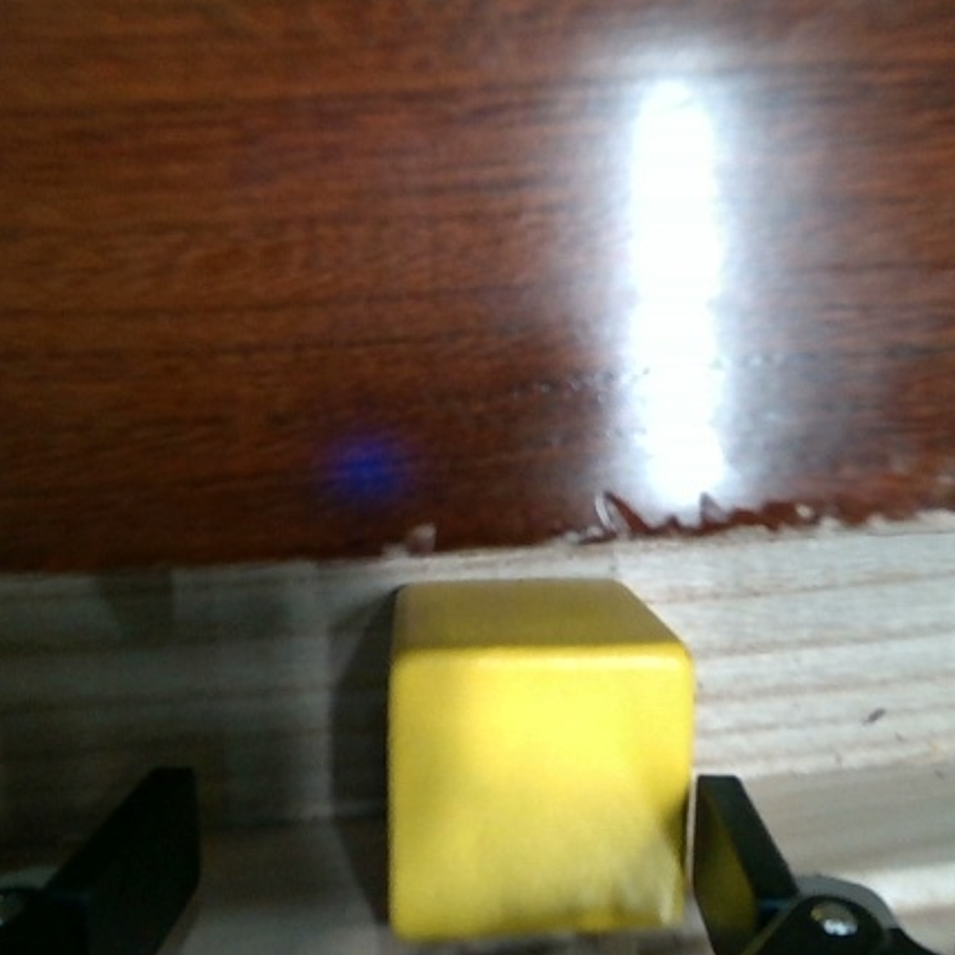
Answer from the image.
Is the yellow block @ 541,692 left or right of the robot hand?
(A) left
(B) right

(B)

